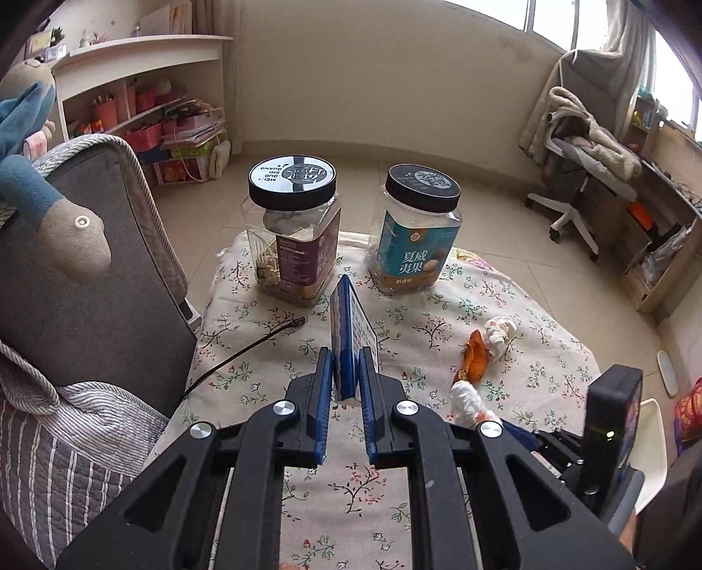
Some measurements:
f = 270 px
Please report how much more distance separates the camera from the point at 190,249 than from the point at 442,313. 0.486m
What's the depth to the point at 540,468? 0.043m
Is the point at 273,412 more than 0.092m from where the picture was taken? nope
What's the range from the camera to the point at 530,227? 1.124m
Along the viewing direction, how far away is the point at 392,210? 0.298m
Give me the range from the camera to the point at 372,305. 0.356m
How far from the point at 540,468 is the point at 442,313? 0.329m
